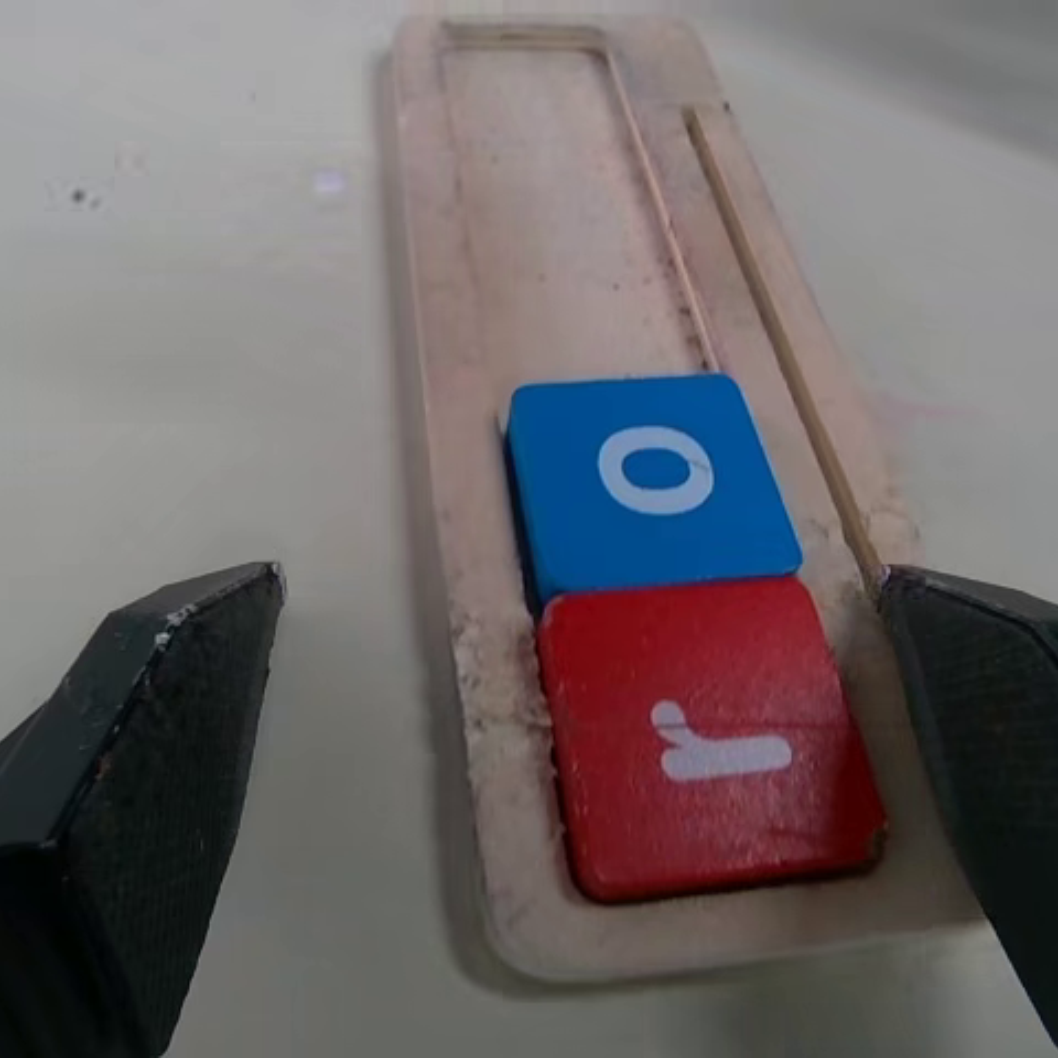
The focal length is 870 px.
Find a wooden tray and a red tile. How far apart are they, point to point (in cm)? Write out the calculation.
Wooden tray: pixel (574, 159), depth ≈ 15.2 cm
Red tile: pixel (710, 754), depth ≈ 8.7 cm
Gap in the image plane ≈ 8.9 cm
Depth gap = 15.2 - 8.7 = 6.5 cm
Total distance = √(gap in the image plane² + depth gap²) = √(8.9² + 6.5²) = 11.0 cm
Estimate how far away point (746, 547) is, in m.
0.100
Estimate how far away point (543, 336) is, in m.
0.128
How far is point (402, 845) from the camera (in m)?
0.091
